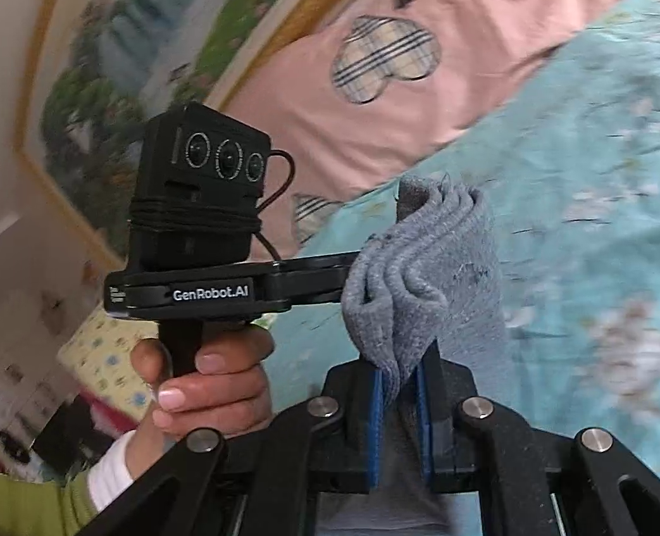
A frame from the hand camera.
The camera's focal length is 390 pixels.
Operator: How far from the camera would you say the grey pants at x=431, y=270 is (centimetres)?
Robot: Around 12.4 cm
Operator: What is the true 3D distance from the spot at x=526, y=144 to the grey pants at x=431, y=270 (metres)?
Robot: Around 0.423 m
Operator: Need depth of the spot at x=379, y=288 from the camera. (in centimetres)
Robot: Around 10.9 cm
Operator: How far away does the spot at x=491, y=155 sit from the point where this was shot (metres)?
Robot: Around 0.537 m
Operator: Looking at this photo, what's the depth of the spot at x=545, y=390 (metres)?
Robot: Around 0.201 m
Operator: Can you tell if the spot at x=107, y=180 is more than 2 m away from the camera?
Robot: No
